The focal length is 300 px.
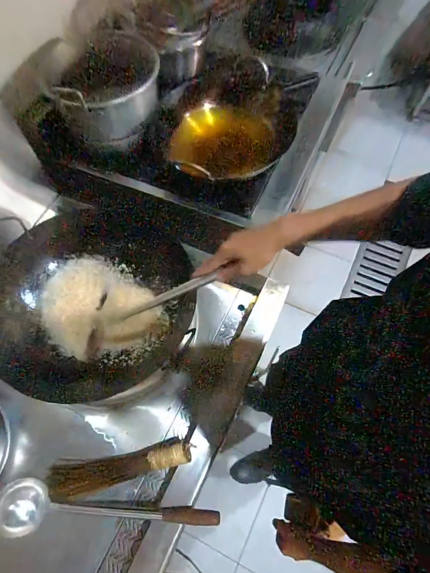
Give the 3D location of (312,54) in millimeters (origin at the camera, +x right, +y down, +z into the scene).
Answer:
(439, -1035, 1617)

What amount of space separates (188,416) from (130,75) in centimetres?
96.6

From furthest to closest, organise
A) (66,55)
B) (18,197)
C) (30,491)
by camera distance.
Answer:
1. (18,197)
2. (66,55)
3. (30,491)

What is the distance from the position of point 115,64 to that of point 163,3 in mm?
404

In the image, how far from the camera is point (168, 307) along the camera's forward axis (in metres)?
0.727

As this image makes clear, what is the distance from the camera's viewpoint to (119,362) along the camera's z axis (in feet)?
2.241

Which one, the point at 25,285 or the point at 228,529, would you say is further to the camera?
the point at 228,529

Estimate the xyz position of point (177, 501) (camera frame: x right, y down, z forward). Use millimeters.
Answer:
(-80, 458, 574)

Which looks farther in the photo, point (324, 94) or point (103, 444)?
point (324, 94)

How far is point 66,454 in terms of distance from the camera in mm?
818

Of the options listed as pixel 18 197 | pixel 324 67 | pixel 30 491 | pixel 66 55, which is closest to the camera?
pixel 30 491

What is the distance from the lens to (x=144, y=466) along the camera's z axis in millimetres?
646

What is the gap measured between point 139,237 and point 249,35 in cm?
87.6

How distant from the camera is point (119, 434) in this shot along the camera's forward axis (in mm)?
945

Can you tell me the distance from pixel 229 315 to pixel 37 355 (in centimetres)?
49.1

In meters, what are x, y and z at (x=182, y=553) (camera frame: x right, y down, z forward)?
(-0.136, 1.119, 1.099)

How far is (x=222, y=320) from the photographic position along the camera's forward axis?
84.6 cm

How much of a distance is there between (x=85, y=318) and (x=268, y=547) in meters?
1.259

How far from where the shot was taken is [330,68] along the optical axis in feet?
5.727

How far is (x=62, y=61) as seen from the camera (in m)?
0.864

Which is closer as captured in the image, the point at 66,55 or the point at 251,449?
the point at 66,55

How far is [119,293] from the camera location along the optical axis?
79.6 cm

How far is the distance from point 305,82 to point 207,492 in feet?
5.421
